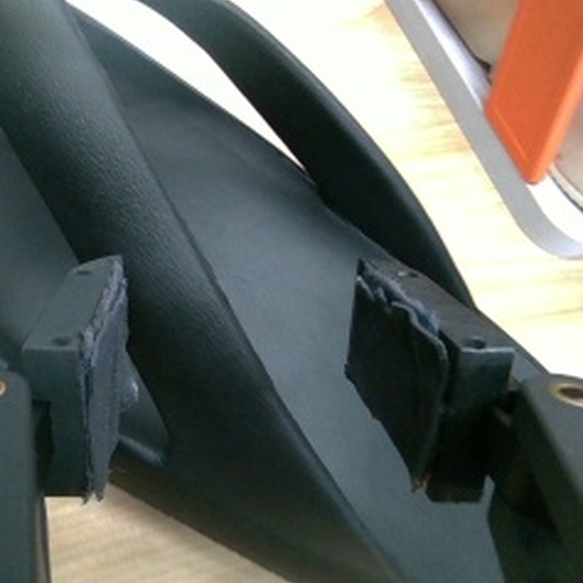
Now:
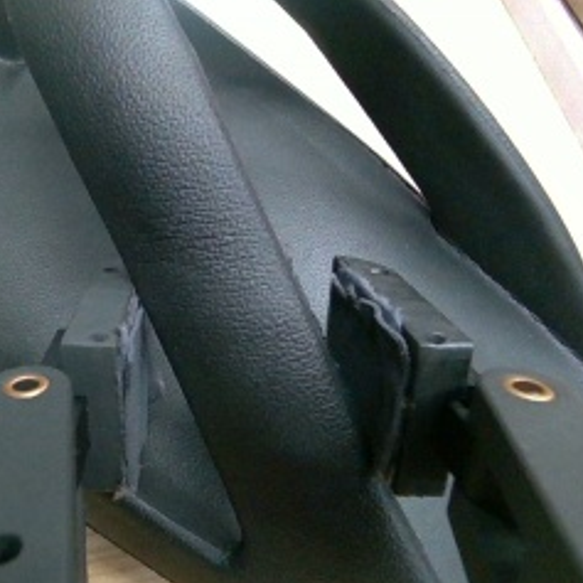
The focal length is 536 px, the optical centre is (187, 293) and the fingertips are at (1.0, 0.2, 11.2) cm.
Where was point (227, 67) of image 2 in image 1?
[146, 82]
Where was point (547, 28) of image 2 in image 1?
[430, 36]
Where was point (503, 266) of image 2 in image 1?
[379, 233]
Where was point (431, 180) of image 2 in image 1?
[315, 165]
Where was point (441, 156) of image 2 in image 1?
[320, 147]
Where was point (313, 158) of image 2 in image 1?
[221, 151]
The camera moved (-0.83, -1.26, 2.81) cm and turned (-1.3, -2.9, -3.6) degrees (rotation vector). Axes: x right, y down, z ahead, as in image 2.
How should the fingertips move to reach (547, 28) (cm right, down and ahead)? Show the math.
Match in image 1: (430, 36)
Lens distortion: small
Corrected for the turn = (430, 36) rotated by (1.3, 2.9, 3.6) degrees = (483, 31)
Disparity in x = 483 - 547 = -64 px
Pixels from centre = 483 - 187 = 296 px
Depth = (focal length * move right - pixels from centre * move ahead) / disparity = (536 * (-0.83) - 296 * 2.81) / (-64) = (-444.88 - 831.76) / (-64) = -1276.64 / (-64) = 19.9 cm
Right of the camera: about 13.5 cm
Down from the camera: about -9.9 cm
From the fingertips = (right, down, depth) - fingertips = (13.5, -9.9, 19.9) - (1.0, 0.2, 11.2) = (12.5, -10.1, 8.7) cm
Would closing now pinch that exact spot? no
